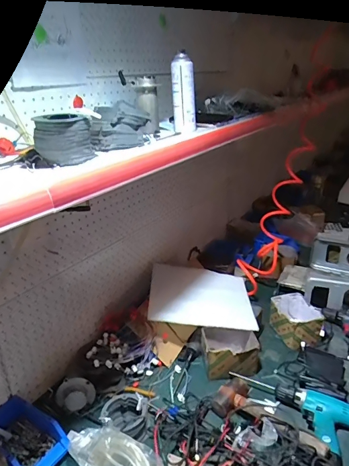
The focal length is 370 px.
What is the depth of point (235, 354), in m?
0.99
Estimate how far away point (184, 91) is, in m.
0.82
